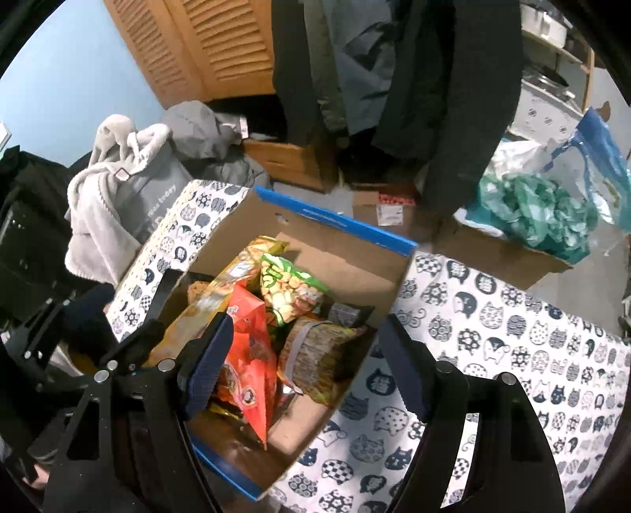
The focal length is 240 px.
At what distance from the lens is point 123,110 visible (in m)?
0.691

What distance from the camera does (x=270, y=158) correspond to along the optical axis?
0.870 metres

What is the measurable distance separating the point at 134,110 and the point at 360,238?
1.139 m

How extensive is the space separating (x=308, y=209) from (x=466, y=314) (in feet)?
0.834

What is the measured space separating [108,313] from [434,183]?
2.380 feet

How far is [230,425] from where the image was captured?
265 millimetres

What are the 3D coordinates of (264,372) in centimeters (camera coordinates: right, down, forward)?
(-3.7, 10.3, 19.5)

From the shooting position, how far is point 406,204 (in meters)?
0.639

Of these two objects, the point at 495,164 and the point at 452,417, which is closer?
the point at 452,417

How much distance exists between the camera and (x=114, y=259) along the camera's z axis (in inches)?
15.77

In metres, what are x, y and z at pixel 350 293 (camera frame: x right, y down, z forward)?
(0.063, 0.053, 0.333)

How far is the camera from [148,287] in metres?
0.429

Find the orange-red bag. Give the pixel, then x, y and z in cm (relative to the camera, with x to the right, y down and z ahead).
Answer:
(252, 336), at (-4.7, 7.2, 20.6)

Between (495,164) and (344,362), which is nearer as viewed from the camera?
(344,362)

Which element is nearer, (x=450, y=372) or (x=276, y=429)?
(x=450, y=372)

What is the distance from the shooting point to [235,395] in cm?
19.8

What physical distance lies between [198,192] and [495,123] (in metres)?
0.601

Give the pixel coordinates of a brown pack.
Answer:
(320, 355)

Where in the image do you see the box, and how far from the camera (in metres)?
[335,221], 0.273 metres

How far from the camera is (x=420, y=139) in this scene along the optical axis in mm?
461
